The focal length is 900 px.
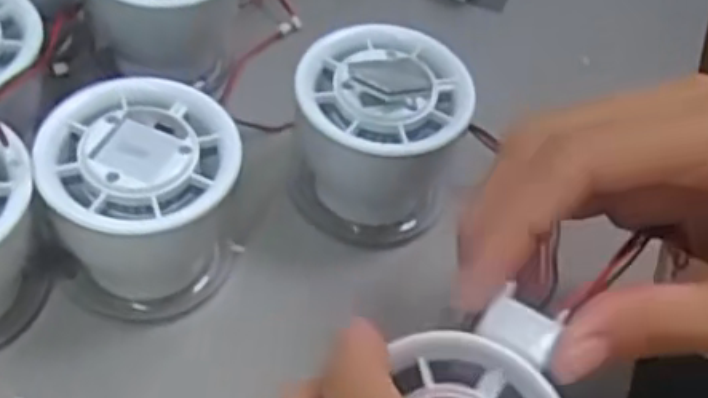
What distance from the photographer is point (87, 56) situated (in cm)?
34.7

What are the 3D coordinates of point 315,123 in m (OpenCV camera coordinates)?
(-0.012, -0.024, 0.278)

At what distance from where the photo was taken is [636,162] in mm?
216

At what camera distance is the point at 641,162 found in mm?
215

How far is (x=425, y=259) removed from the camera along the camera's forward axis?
317mm

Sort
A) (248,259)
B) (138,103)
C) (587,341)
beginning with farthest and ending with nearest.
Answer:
(248,259) > (138,103) > (587,341)

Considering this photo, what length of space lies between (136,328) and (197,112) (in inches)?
2.75

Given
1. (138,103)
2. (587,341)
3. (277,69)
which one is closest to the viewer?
(587,341)

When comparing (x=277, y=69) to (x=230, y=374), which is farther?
(x=277, y=69)

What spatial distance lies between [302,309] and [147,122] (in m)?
0.078

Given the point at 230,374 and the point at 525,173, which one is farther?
the point at 230,374

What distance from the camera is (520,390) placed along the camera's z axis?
209 millimetres

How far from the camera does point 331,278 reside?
1.003 ft

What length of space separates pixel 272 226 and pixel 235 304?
3.5 cm

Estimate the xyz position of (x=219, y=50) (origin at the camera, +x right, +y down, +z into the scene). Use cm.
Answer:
(-5.6, -6.2, 37.3)

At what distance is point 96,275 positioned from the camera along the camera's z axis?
28.9 cm

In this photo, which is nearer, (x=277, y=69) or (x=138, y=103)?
(x=138, y=103)

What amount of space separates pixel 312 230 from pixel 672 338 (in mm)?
132

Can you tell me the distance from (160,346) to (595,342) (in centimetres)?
13.4

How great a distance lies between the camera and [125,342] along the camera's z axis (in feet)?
0.922

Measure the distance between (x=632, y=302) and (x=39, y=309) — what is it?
0.583 feet

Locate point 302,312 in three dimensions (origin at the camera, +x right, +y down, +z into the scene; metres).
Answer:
(-0.016, 0.036, 0.294)

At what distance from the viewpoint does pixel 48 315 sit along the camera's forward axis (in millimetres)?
283
